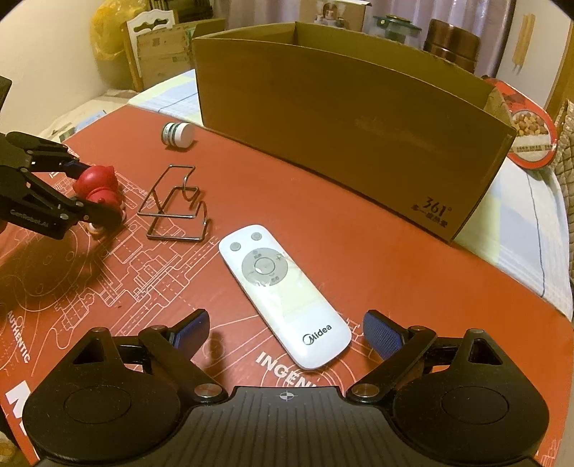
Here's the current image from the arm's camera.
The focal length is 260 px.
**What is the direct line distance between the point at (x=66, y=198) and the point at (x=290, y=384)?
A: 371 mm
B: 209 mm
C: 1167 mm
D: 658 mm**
B: 209 mm

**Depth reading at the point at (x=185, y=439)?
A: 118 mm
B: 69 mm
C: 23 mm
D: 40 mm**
D: 40 mm

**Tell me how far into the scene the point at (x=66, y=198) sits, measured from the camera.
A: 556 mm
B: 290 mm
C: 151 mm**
C: 151 mm

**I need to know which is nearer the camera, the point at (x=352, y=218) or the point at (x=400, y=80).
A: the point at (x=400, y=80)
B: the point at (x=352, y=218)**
A: the point at (x=400, y=80)

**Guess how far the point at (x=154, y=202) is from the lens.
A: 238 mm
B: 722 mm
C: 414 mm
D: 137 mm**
A: 238 mm

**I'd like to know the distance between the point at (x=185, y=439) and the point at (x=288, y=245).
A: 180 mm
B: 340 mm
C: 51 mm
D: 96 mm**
A: 180 mm

